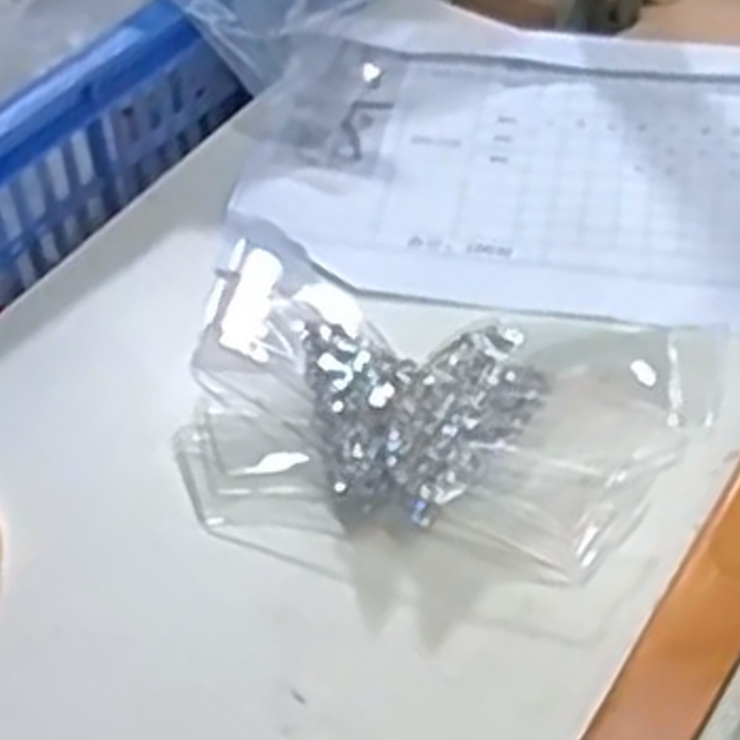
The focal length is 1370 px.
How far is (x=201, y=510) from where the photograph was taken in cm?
52.4

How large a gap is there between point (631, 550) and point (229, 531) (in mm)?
153

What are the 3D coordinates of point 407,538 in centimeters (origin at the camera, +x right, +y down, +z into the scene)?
(1.4, 6.4, 51.8)

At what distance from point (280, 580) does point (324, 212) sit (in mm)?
207

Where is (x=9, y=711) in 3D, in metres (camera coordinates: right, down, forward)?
(-0.126, 0.119, 0.477)

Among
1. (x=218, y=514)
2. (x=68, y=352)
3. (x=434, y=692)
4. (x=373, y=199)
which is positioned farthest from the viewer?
(x=373, y=199)

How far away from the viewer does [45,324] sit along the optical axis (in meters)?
0.61

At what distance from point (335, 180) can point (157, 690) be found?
0.28m

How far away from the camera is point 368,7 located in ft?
2.30

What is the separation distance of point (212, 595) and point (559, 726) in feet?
0.45

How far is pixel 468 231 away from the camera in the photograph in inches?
25.12

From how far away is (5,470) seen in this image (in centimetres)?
55.0

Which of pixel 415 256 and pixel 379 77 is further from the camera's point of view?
pixel 379 77

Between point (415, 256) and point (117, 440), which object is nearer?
point (117, 440)

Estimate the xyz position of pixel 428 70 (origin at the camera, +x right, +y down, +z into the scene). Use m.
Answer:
(0.030, -0.152, 0.712)

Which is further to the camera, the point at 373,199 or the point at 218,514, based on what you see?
the point at 373,199

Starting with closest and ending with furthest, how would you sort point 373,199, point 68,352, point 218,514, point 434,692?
point 434,692
point 218,514
point 68,352
point 373,199

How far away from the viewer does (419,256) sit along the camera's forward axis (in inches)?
24.66

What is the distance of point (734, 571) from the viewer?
0.48 metres

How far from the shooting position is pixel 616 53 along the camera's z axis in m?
0.71

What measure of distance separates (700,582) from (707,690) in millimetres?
42

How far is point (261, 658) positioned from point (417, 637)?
0.06 m

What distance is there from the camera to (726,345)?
0.58 meters
